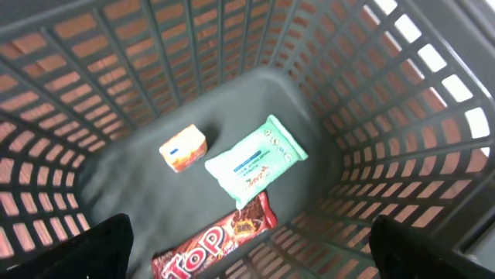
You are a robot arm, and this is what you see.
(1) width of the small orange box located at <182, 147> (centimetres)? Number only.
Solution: 5.6
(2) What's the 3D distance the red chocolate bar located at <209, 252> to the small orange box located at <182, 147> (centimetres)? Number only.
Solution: 14.2
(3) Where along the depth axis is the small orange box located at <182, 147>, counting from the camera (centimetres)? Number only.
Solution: 30.8
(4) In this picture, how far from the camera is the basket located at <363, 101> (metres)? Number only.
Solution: 0.309
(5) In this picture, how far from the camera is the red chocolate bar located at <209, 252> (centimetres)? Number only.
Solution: 32.9
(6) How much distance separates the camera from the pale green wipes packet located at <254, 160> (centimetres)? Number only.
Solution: 36.1
